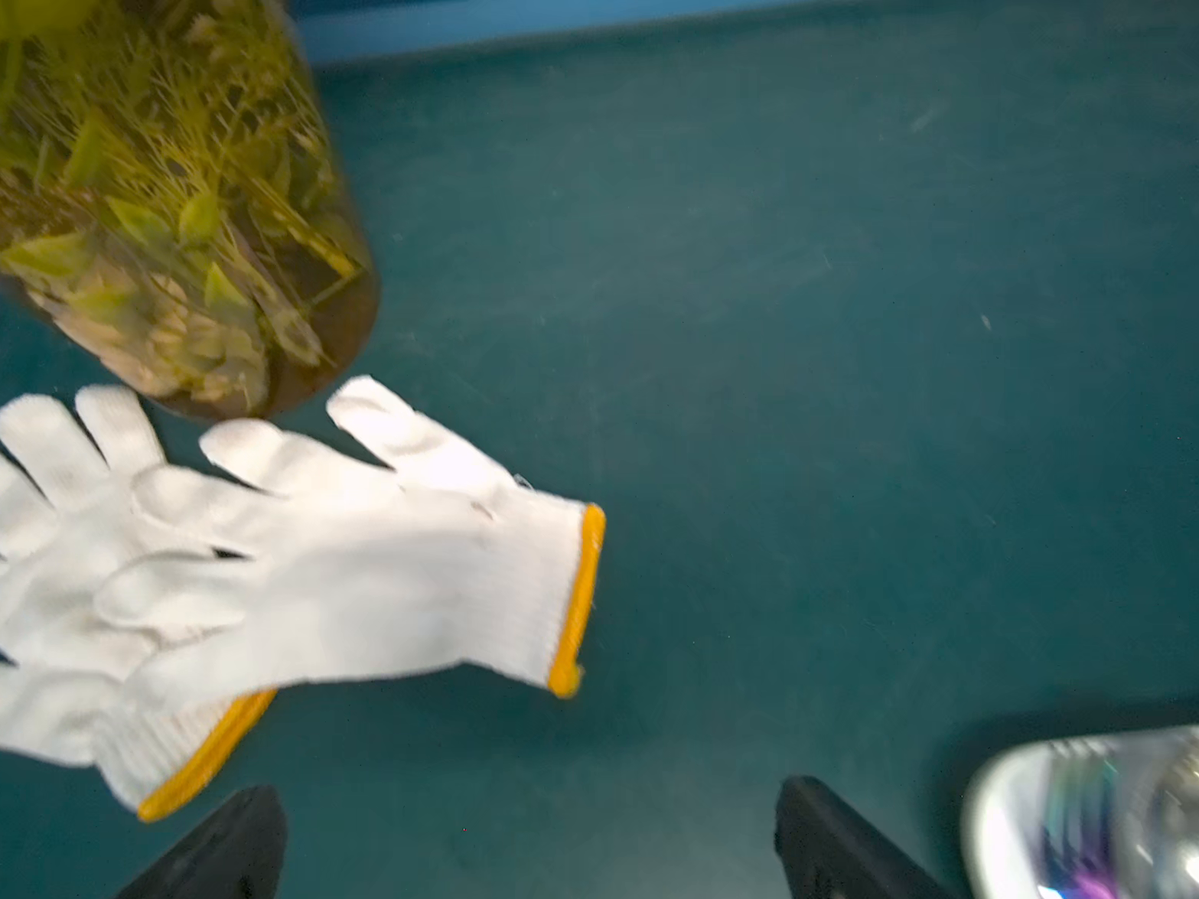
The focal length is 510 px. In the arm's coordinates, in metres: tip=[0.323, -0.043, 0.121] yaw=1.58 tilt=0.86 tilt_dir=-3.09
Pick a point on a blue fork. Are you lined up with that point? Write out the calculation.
Blue fork: at (1078, 877)
Going straight down, the gripper lands at: (549, 737)
Error right in the image ~ 0.171 m
Error up in the image ~ -0.040 m
Image right, in the arm's axes = (cos(yaw), sin(yaw)) = (cos(1.58), sin(1.58)) = (-0.009, 1.000)
Image up, in the arm's axes = (-sin(yaw), cos(yaw)) = (-1.000, -0.009)
Move = error right * image right + error up * image up = 0.171 * (-0.009, 1.000) + (-0.040) * (-1.000, -0.009) = (0.038, 0.171) m
Goal = tip + move = (0.323, -0.043) + (0.038, 0.171) = (0.361, 0.128) m
Length of the move = sqrt(0.038**2 + 0.171**2) = 0.175 m
Lined up (within 0.02 m)? 0.175 >= 0.02, so no
